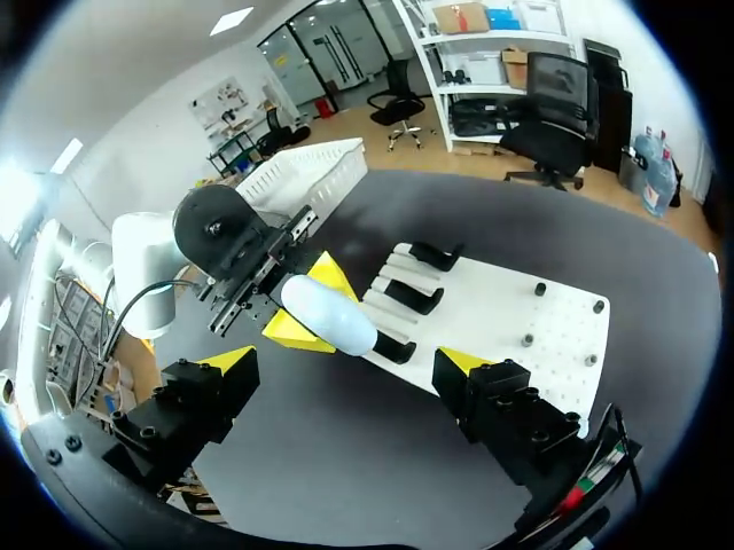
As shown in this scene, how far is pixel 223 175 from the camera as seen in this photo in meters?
3.262

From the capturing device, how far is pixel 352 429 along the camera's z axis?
210 mm

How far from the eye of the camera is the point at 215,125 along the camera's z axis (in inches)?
126.62

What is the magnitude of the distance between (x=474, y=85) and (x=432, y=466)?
1.922m

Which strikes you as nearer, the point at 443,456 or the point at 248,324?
the point at 443,456

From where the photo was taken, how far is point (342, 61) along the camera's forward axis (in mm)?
2951

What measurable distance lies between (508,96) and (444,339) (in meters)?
1.911

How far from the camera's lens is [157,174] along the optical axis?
279.1 centimetres

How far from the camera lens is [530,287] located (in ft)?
0.706

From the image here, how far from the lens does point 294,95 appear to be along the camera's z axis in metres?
3.901

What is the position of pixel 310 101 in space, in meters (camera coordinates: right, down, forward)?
(-0.846, -3.254, 3.911)

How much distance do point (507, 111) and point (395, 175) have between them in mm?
1615

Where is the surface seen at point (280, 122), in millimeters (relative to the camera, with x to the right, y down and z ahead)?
(-1436, -2861, 4021)

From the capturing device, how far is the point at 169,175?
295.2 cm

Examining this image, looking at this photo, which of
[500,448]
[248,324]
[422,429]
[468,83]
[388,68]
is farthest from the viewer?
[388,68]

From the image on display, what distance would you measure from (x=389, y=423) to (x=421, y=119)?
295.3 centimetres

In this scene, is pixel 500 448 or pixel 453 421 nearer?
pixel 500 448

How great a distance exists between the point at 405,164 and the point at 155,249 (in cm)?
196.3

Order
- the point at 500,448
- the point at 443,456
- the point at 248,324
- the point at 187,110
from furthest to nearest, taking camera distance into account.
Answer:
1. the point at 187,110
2. the point at 248,324
3. the point at 443,456
4. the point at 500,448

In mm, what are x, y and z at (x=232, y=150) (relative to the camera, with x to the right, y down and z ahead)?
(-1970, -1896, 3275)

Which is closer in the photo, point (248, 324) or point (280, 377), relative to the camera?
point (280, 377)

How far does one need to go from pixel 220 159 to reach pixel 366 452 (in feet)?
12.483

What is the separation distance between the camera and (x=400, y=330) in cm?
25.6
